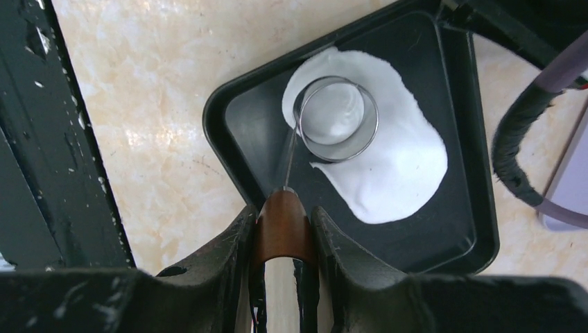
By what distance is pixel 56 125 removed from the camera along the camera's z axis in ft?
0.849

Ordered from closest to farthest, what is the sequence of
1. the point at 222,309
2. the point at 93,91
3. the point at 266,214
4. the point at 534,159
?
1. the point at 222,309
2. the point at 266,214
3. the point at 93,91
4. the point at 534,159

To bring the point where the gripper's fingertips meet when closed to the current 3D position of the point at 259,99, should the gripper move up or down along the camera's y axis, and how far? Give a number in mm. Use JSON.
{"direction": "up", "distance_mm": 83}

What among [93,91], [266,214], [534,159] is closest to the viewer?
[266,214]

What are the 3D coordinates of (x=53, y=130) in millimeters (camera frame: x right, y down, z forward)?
(-211, -34, 260)

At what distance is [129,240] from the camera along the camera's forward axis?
0.321 metres

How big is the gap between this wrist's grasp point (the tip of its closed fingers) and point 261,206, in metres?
0.163

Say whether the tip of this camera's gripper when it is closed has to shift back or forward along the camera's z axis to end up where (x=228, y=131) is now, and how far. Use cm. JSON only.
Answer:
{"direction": "forward", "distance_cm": 13.2}

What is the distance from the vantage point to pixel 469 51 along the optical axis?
25.4 centimetres

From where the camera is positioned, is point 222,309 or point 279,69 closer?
point 222,309

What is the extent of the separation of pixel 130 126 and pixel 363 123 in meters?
0.217

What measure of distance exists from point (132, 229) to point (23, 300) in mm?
322

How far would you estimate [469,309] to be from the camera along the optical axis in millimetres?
32

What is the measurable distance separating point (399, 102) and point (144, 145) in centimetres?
24.5

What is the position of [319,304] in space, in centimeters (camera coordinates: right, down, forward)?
(0.8, 4.2, 9.3)

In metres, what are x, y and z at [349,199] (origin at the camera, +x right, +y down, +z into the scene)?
(0.059, 0.033, 0.324)

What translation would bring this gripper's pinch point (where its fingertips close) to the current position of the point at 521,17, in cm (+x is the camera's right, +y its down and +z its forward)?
(12.5, -10.1, 0.8)

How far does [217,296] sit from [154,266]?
1.095 ft

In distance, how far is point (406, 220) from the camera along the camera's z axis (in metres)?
0.358

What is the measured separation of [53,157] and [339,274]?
0.307 metres

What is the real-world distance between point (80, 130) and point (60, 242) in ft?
0.424

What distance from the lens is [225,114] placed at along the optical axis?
27.4 centimetres

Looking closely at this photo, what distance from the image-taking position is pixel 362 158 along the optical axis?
0.307m

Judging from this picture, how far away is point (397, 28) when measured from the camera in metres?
0.261

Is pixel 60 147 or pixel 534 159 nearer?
pixel 60 147

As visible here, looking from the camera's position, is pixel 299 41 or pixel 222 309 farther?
pixel 299 41

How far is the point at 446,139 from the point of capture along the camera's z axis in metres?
0.316
